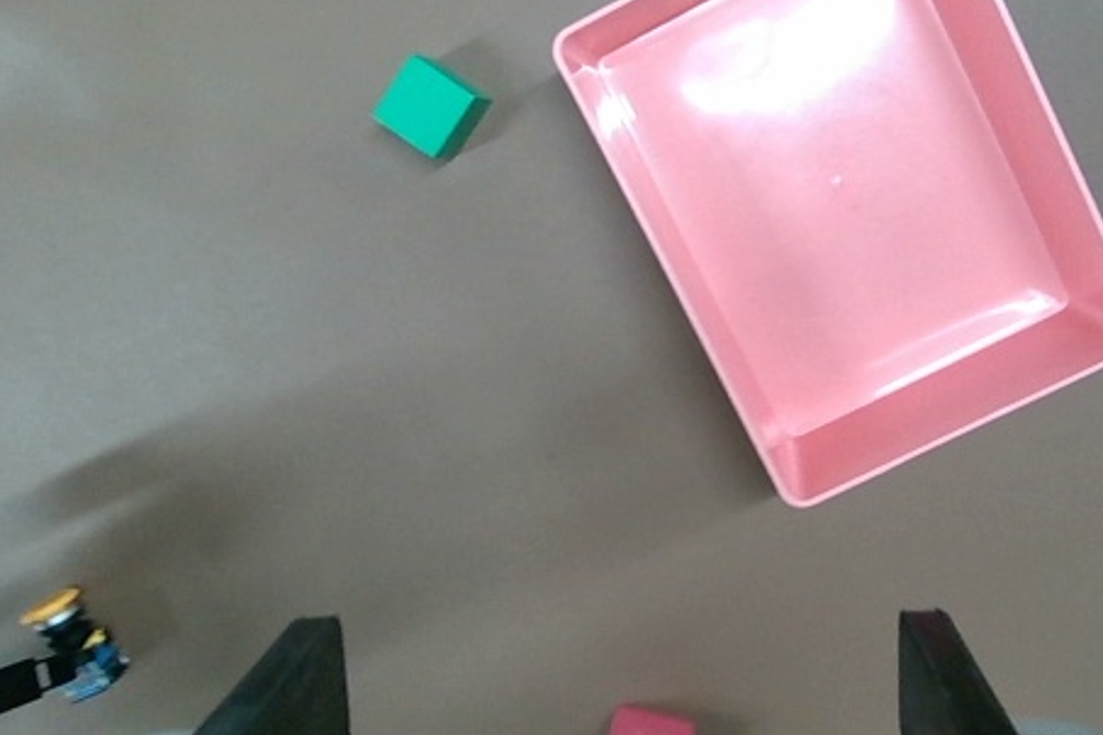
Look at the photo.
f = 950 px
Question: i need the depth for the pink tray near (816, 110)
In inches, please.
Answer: roughly 25.0 in

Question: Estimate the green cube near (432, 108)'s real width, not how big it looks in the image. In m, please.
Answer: roughly 0.056 m

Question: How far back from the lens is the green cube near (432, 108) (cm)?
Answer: roughly 60.1 cm

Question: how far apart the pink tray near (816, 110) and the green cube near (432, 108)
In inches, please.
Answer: roughly 9.9 in

